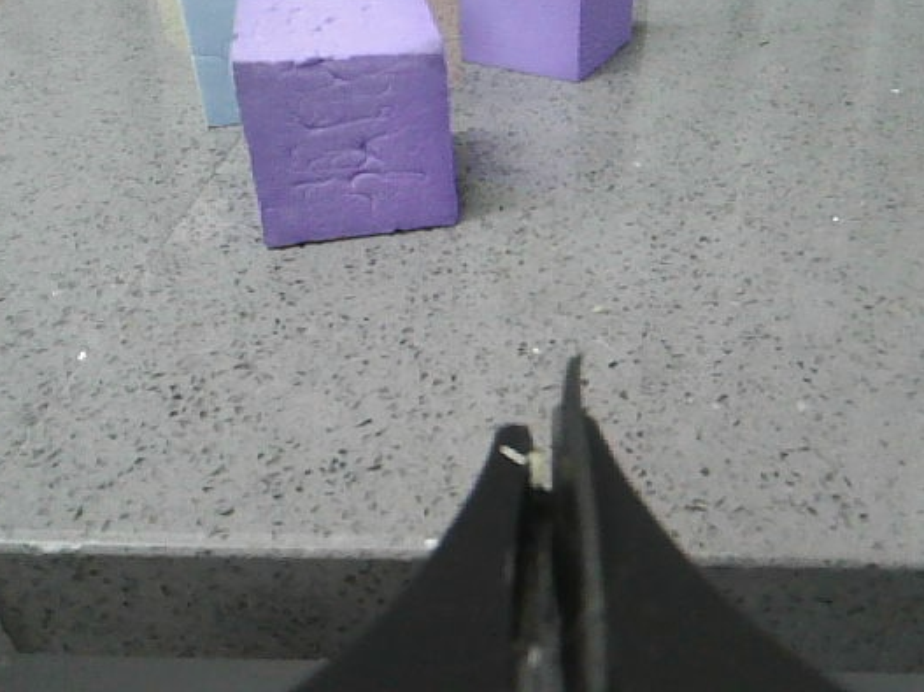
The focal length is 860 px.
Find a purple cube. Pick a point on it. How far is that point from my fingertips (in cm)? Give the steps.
Where the fingertips would meet: pixel (554, 488), depth ≈ 11.7 cm
Purple cube: pixel (341, 83), depth ≈ 24.1 cm
Forward = object depth − fingertip depth = 24.1 − 11.7 = 12.4 cm
Right of the fingertips ≈ -5.6 cm
Down from the fingertips ≈ -7.9 cm
Total distance = √(forward² + right² + down²) = √(12.4² + (-5.6)² + (-7.9)²) = 15.7 cm
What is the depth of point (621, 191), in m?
0.29
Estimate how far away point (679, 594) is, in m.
0.07
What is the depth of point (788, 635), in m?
0.18
